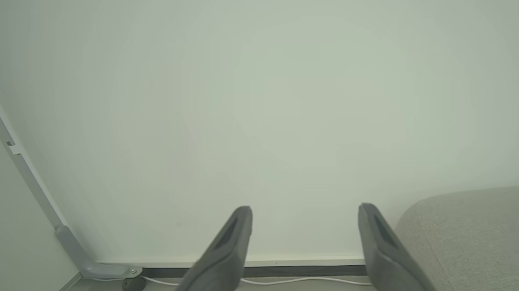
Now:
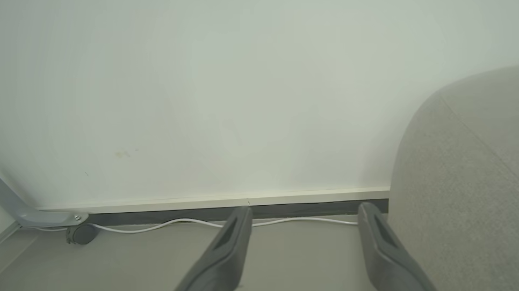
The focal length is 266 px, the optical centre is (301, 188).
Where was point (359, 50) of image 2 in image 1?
[362, 167]
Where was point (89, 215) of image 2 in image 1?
[143, 269]
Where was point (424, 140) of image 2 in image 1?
[403, 241]
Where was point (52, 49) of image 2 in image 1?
[148, 153]
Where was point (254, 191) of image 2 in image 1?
[280, 255]
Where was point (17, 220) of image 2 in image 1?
[81, 271]
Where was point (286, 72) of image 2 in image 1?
[312, 176]
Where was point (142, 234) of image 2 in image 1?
hidden
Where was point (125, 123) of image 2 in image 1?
[190, 202]
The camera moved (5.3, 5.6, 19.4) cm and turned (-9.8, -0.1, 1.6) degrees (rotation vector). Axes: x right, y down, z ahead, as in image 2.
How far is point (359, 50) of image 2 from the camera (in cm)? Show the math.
Match in image 1: (362, 167)
Lens distortion: small
Corrected for the turn = (362, 167) rotated by (9.8, 0.1, -1.6) degrees = (363, 118)
Disparity in y = 118 - 50 = 68 px
Pixels from centre = 118 - 188 = -70 px
Depth = (focal length * move down - pixels from centre * move ahead) / disparity = (266 * 5.6 - (-70) * 19.4) / 68 = (1489.6 - (-1358)) / 68 = 2847.6 / 68 = 41.9 cm
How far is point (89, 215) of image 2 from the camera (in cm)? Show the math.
Match in image 1: (143, 269)
Lens distortion: small
Corrected for the turn = (143, 269) rotated by (9.8, 0.1, -1.6) degrees = (151, 225)
Disparity in x = 151 - 89 = 62 px
Pixels from centre = 151 - 301 = -150 px
Depth = (focal length * move right - pixels from centre * move ahead) / disparity = (266 * 5.3 - (-150) * 19.4) / 62 = (1409.8 - (-2910)) / 62 = 4319.8 / 62 = 69.7 cm
